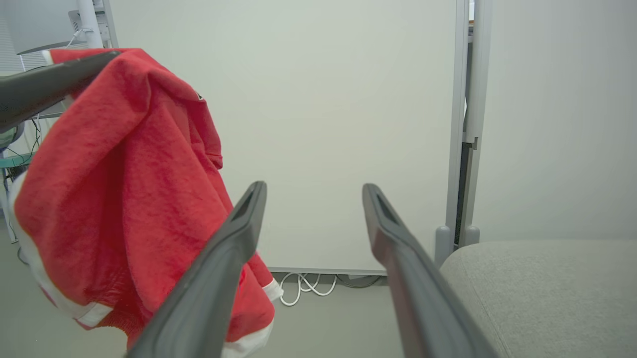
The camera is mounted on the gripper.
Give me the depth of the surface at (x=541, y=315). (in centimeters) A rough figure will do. 28 cm.
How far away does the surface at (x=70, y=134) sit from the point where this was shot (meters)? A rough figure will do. 0.12 m.
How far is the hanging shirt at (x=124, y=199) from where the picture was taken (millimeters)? 137 mm.
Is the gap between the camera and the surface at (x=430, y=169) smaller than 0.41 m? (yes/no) No.
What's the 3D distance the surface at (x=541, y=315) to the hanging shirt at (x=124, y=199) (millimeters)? 439 mm.
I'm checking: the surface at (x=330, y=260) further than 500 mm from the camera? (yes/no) Yes.
